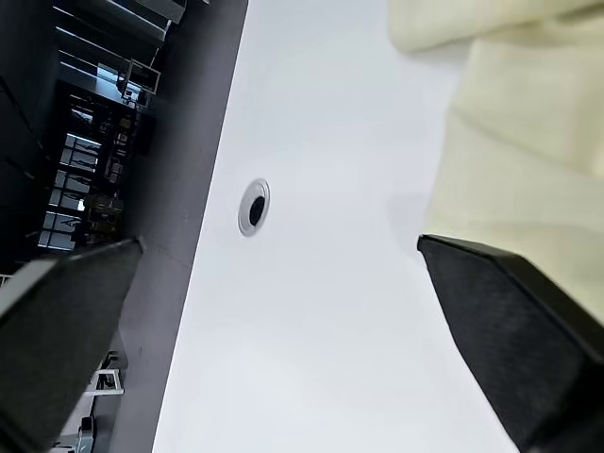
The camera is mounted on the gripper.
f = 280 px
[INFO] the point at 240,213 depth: 0.36 meters
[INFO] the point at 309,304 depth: 0.21 meters
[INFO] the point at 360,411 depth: 0.16 meters
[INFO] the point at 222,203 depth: 0.43 meters
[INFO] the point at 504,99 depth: 0.12 meters
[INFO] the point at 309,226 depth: 0.23 meters
